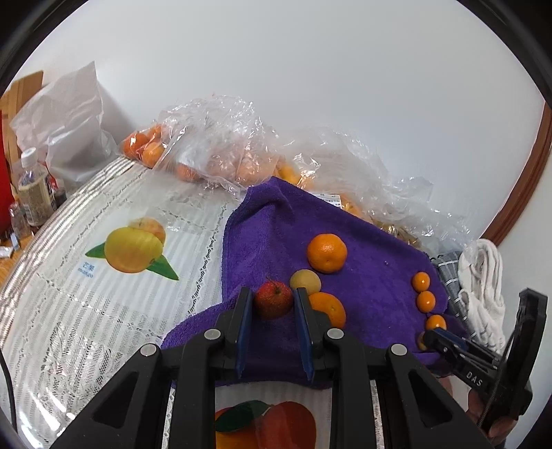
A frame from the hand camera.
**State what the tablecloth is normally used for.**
It is used to cover and protect a table.

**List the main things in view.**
purple container, round fruits, clear plastic bags, patterned tablecloth, bottle, black grippers

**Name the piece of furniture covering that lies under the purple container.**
fruit-patterned tablecloth

**Where along the depth axis is the small red fruit at pixel (272, 298), counting from the camera in centimeters? Tell me briefly.**
11.0 cm, roughly.

